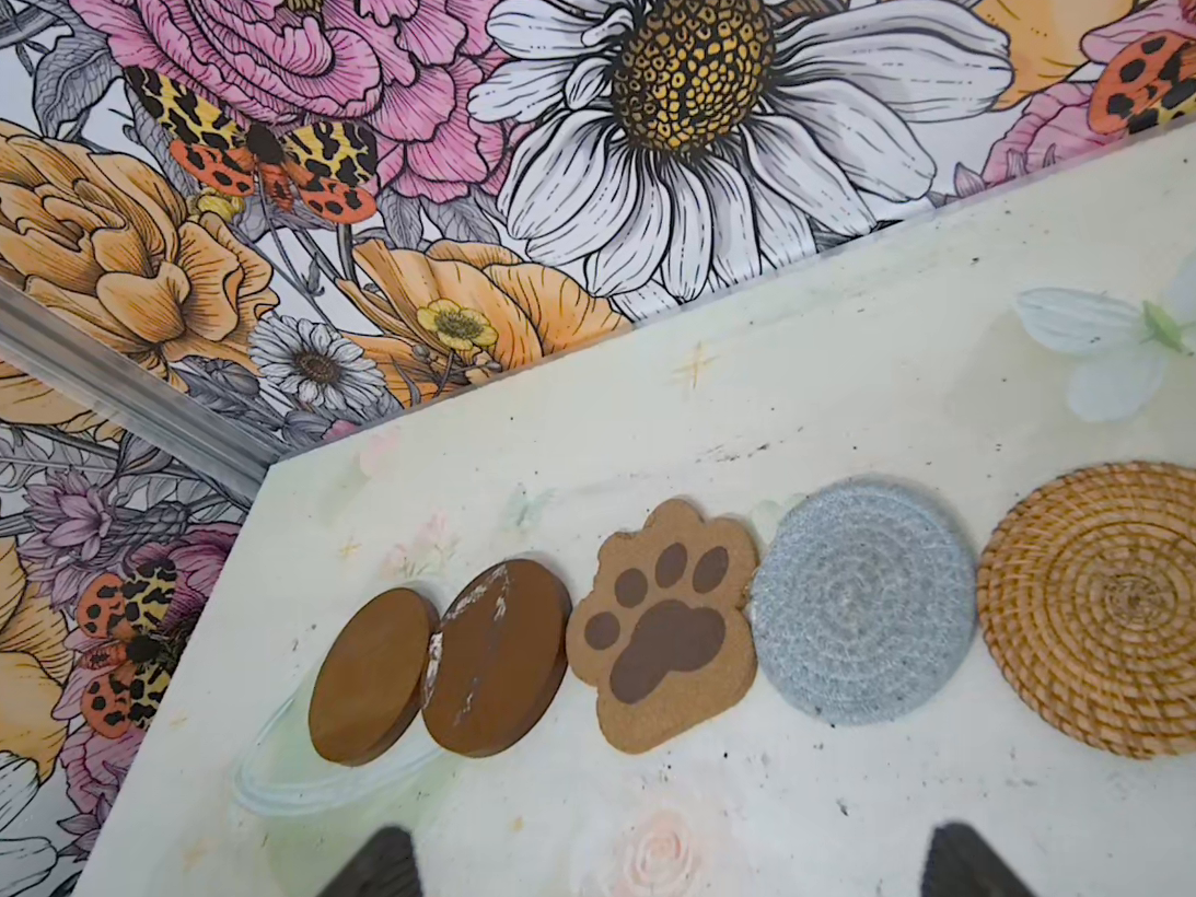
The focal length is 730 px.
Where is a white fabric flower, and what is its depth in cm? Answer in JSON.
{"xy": [723, 123], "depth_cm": 43.0}
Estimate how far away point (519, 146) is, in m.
0.462
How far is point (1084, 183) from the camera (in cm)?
38.2
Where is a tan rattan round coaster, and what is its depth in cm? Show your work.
Location: (1146, 583)
Opposite edges: (1133, 462), (1172, 753)
Span in pixels = √((1172 - 1133)² + (753 - 462)²) = 294 px
Actual span ≈ 10.3 cm
Depth = focal length · actual span / span in pixels = 730 · 10.3 / 294 = 25.6 cm
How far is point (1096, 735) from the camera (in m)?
0.253
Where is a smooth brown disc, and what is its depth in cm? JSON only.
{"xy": [366, 692], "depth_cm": 47.5}
